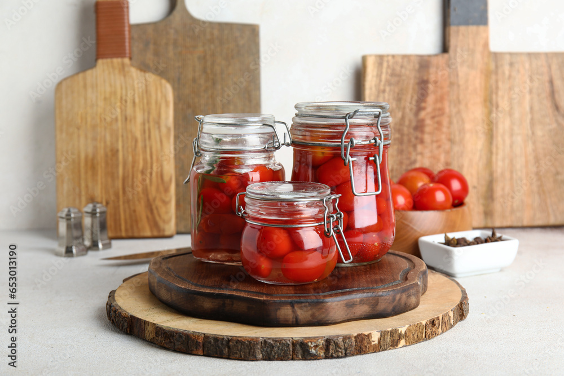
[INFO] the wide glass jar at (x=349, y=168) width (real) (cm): 8
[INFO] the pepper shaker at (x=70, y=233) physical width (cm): 3
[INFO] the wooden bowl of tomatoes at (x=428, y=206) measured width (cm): 11
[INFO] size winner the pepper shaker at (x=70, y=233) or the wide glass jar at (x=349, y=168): wide glass jar
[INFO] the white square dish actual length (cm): 10
